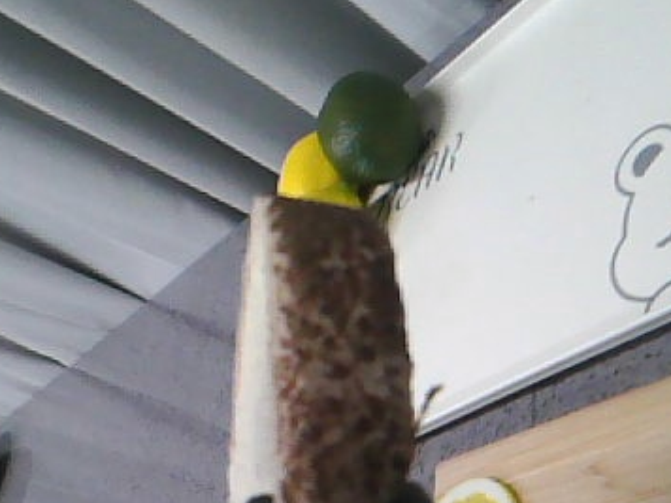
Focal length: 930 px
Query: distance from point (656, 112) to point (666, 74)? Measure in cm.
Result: roughly 2.1 cm
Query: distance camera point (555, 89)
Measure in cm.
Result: roughly 50.1 cm
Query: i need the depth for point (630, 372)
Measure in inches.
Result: roughly 14.0 in
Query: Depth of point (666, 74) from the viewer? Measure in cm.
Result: roughly 42.7 cm
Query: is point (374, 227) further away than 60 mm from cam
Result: yes
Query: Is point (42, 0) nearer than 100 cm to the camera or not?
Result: yes
